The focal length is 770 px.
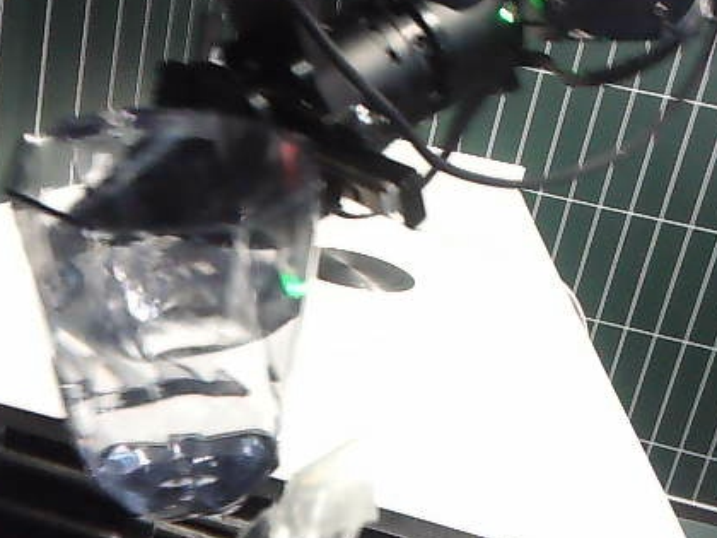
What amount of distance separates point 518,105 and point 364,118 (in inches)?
68.38

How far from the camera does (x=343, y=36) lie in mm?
298

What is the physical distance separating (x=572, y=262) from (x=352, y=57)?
1.79 meters

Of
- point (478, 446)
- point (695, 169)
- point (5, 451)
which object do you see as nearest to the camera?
point (5, 451)

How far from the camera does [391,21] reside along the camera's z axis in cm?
30.4

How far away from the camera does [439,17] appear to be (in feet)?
1.00

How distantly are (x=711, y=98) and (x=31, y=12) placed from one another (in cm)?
162.0

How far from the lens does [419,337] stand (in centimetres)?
77.1

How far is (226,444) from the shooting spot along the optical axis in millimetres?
230

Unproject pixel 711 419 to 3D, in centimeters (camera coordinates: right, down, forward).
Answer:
(91.4, 38.9, 204.7)

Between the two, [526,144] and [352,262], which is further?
[526,144]

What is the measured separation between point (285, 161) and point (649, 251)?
1.87 meters

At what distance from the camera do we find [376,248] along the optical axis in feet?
3.55

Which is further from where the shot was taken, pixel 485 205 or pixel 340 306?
pixel 485 205

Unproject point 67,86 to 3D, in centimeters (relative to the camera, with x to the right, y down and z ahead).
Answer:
(-29.4, -18.4, 77.5)

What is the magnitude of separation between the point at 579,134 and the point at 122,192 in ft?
6.00

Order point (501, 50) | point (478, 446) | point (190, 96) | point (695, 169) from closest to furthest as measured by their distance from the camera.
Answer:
point (190, 96), point (501, 50), point (478, 446), point (695, 169)

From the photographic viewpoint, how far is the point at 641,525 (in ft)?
1.72

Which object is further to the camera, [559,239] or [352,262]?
[559,239]

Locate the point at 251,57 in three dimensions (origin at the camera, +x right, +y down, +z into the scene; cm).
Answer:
(-4.0, -7.9, 28.6)

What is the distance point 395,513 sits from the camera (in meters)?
0.46

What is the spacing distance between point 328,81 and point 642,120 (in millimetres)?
1799

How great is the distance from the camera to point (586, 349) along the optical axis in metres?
0.85
